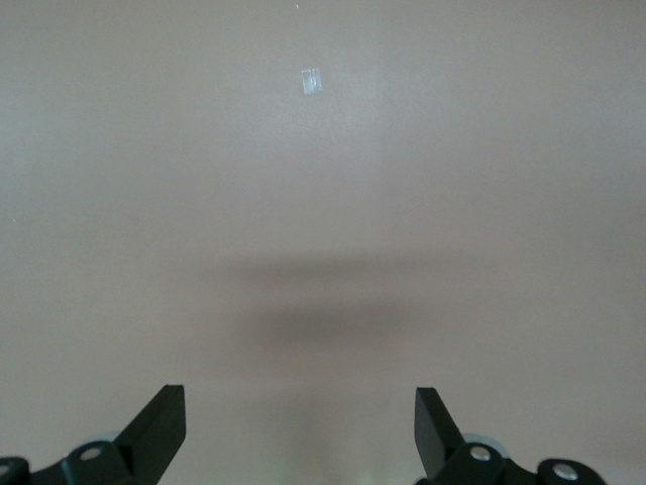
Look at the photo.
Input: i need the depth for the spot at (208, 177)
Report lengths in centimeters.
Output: 55.0 cm.
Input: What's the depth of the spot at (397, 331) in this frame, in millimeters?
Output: 591 mm.
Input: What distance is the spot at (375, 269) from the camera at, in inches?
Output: 22.5 in.
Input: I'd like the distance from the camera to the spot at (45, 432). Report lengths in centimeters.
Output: 64.7 cm.
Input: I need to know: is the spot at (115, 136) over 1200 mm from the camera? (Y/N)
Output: N.
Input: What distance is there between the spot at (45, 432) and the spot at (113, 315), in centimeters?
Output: 25.1 cm.
